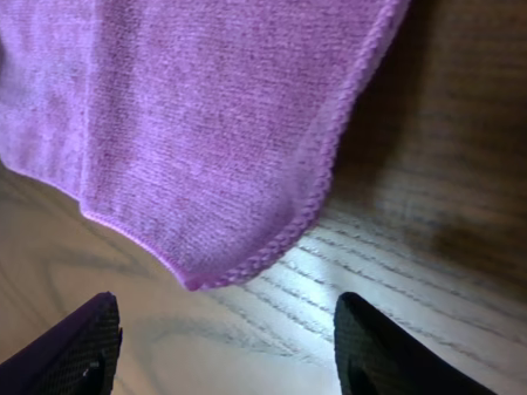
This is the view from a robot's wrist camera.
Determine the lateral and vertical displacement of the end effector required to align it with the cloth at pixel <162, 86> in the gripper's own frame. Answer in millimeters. left 26 mm; up 41 mm
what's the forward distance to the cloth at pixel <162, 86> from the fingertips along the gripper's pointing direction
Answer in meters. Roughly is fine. 0.09 m
